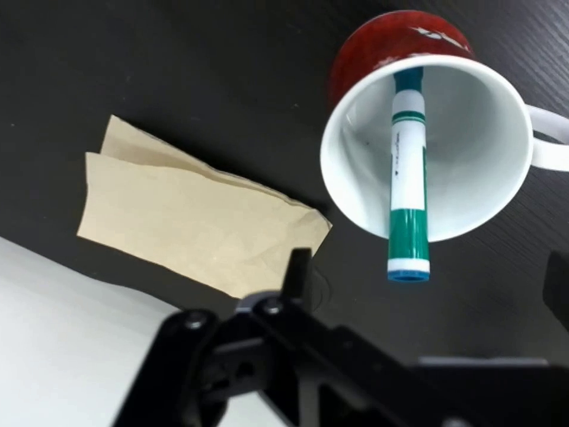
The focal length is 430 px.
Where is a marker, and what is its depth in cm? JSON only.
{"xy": [409, 177], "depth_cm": 20.2}
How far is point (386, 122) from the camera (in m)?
0.270
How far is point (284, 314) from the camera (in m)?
0.112
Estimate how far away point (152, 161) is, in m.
0.291
